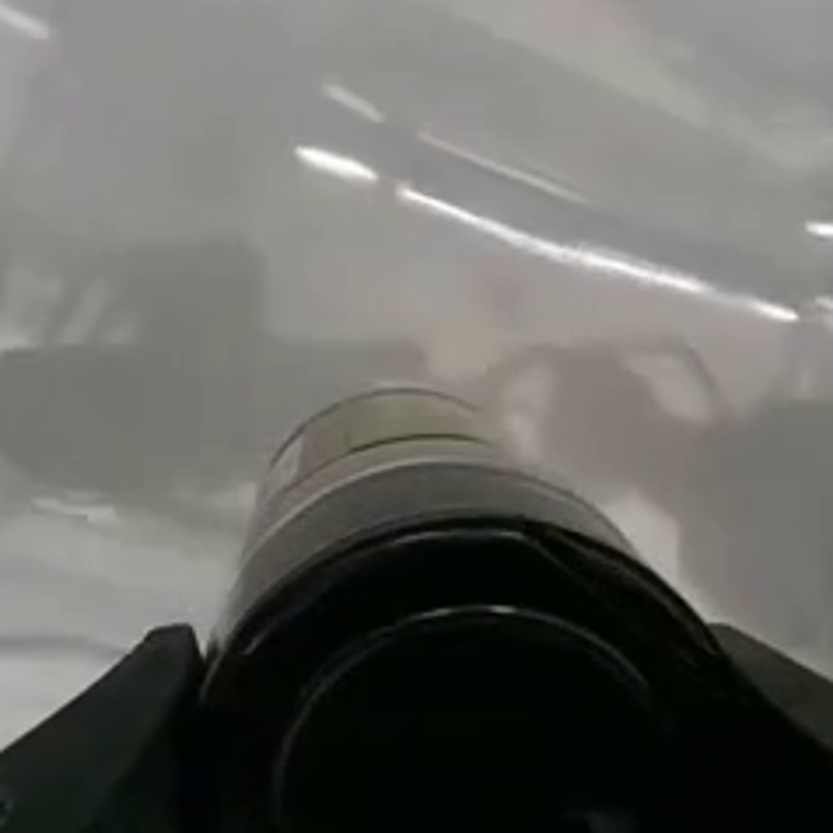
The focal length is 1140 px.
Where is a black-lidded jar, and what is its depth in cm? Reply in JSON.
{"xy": [463, 750], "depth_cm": 9.3}
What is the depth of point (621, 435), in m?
0.283
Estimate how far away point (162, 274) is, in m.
0.260
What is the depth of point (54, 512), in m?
0.265
